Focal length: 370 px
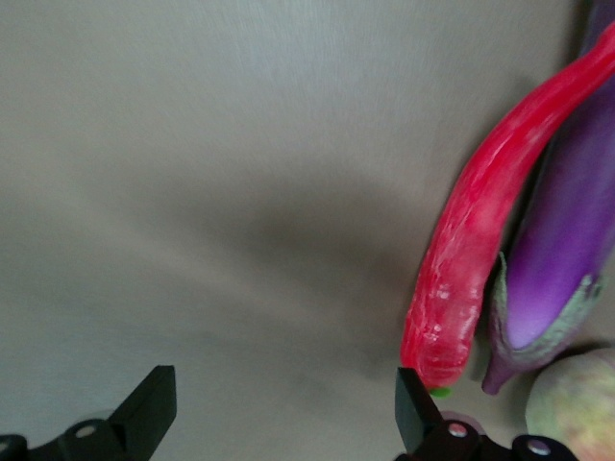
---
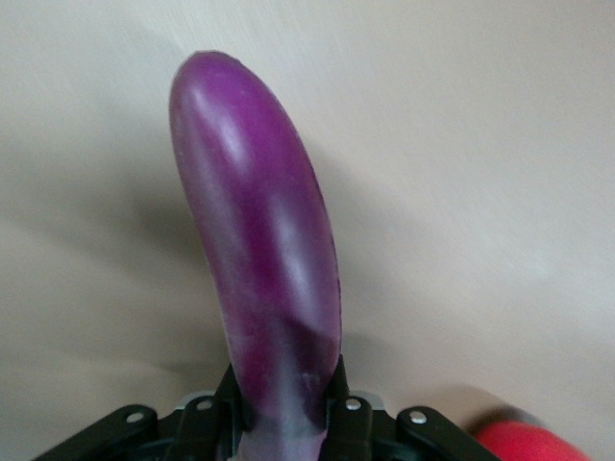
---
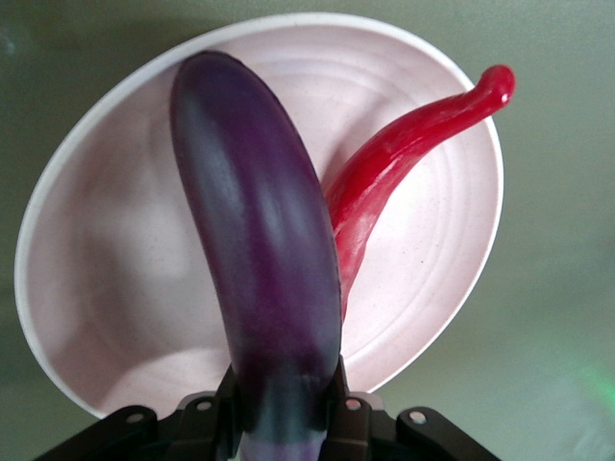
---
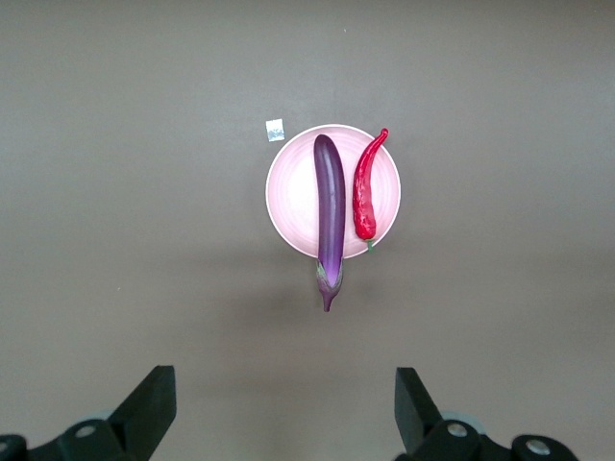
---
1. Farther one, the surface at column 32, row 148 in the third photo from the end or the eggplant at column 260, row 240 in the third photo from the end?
The surface at column 32, row 148 in the third photo from the end sits farther back.
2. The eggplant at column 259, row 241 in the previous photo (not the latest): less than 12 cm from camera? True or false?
True
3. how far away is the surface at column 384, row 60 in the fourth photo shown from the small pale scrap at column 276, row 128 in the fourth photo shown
My estimate is 18.6 cm.
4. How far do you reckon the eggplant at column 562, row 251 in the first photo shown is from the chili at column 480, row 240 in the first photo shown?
Close to 3.4 cm.
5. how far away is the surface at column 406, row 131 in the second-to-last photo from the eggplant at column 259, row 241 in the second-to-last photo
Close to 7.9 cm.
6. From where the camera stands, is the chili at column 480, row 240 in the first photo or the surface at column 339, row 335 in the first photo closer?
The chili at column 480, row 240 in the first photo is the nearer one.
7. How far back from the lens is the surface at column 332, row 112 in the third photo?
The surface at column 332, row 112 in the third photo sits about 14.4 cm away.
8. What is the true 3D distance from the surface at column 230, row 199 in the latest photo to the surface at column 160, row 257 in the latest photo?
Just about 14.4 cm.
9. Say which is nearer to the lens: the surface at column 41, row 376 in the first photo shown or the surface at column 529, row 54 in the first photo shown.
Looks like the surface at column 529, row 54 in the first photo shown.
